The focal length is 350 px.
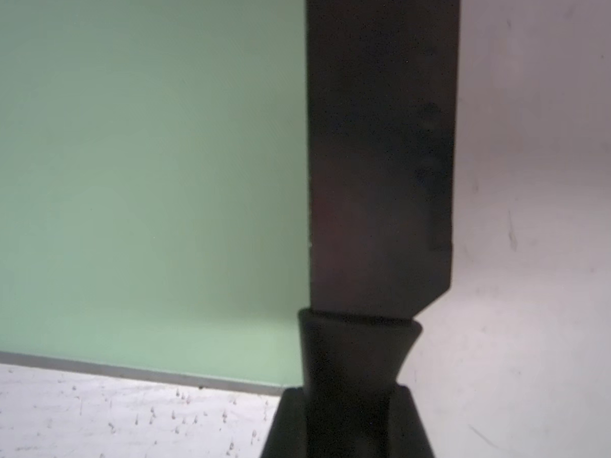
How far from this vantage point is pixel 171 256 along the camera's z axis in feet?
0.496

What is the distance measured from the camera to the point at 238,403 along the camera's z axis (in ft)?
0.532

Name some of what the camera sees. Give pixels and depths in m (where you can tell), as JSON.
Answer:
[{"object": "knife", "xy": [383, 94]}, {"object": "cutting board", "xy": [63, 120], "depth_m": 0.143}]

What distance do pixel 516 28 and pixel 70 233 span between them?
0.206m

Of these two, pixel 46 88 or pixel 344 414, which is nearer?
pixel 344 414

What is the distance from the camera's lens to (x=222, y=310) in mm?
155

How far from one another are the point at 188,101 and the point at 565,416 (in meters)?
0.228

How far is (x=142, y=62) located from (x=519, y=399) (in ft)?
0.732

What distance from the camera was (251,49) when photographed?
5.56 inches

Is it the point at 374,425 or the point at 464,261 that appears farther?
the point at 464,261

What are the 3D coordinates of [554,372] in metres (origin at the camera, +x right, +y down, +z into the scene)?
(0.125, 0.067, 0.164)

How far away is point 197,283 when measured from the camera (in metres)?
0.153

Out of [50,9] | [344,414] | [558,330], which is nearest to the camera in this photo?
[344,414]

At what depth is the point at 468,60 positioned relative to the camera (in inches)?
5.64

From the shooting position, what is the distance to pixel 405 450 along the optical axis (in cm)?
7.0

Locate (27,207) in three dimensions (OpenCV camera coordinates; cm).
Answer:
(-10.8, -0.8, 14.7)

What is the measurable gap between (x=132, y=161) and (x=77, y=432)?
112 mm

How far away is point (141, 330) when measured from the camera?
0.156m
